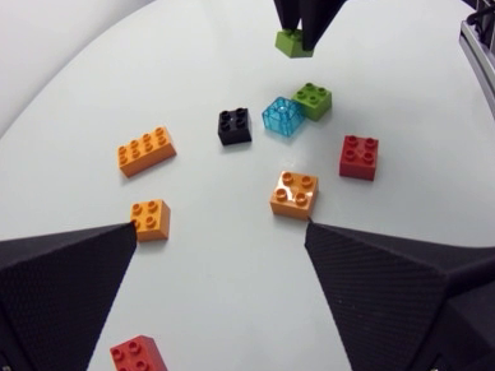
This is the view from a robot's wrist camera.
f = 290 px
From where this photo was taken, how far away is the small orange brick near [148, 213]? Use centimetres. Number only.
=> 24.7
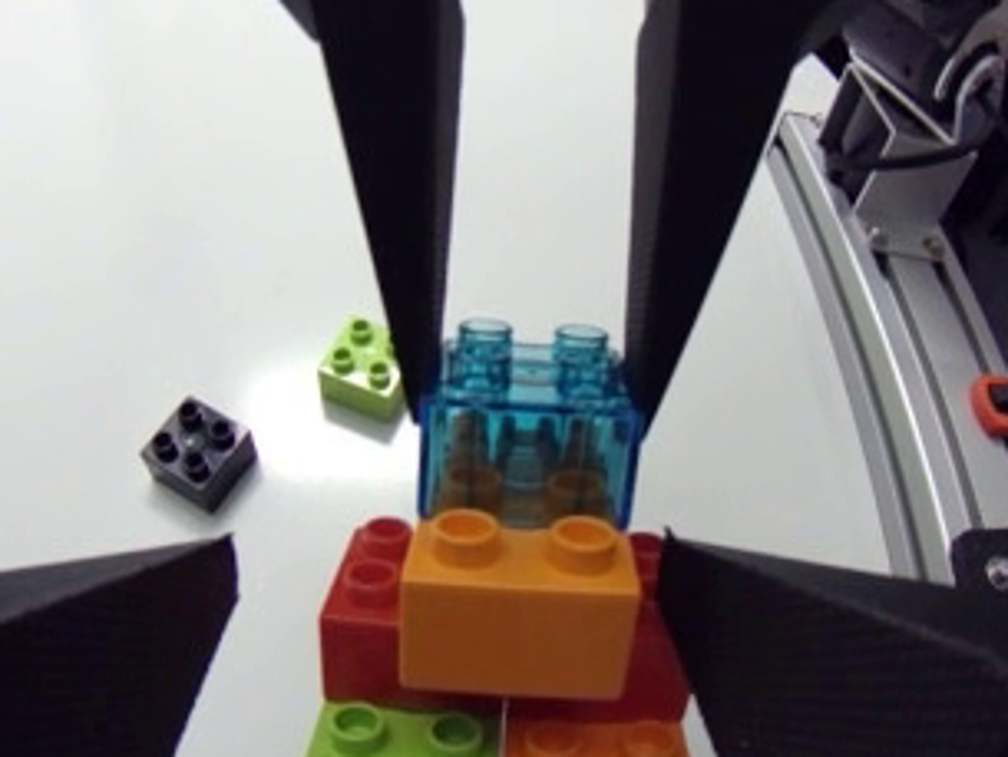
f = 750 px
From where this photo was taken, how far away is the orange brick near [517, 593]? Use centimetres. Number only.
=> 9.1
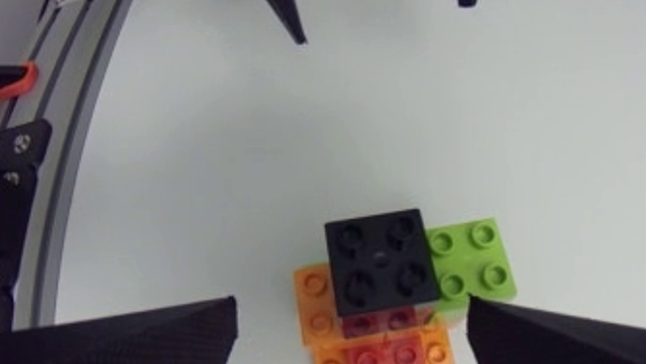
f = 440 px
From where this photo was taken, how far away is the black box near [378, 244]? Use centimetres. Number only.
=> 14.8
